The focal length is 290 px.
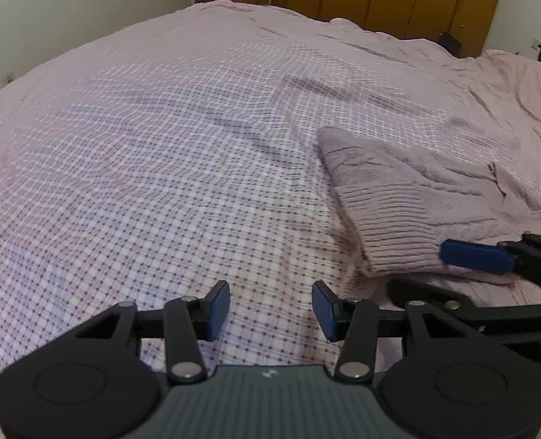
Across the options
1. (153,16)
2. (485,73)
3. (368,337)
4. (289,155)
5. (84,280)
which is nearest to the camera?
(368,337)

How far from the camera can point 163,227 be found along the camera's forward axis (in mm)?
204

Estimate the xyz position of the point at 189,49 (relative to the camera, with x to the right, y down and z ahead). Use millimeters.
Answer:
(-161, -338, 490)

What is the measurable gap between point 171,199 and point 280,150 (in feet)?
0.40

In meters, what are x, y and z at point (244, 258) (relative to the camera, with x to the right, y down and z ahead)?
(-0.018, 0.027, 0.197)

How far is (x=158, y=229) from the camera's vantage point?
7.97 inches

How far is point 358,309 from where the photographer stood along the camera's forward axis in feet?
0.31

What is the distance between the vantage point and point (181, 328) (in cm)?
8.1

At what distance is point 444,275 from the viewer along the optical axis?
20.2 centimetres

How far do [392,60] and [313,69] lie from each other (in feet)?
1.53

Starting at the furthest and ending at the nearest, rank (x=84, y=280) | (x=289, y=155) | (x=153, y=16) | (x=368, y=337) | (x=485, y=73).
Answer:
(x=153, y=16)
(x=485, y=73)
(x=289, y=155)
(x=84, y=280)
(x=368, y=337)

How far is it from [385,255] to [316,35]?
0.87m

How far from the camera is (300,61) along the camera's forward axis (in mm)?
507

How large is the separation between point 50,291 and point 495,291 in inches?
14.30

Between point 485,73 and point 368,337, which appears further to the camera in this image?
point 485,73

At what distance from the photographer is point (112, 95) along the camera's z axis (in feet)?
1.09

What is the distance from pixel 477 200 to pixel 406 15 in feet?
9.23

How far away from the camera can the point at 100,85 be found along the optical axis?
352 mm

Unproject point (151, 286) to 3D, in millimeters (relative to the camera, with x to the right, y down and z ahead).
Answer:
(-77, 43, 172)

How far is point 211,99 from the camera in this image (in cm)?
34.5

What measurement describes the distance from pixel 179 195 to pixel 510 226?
39.0 centimetres

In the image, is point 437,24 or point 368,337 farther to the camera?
point 437,24

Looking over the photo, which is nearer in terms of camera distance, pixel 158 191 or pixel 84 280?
pixel 84 280
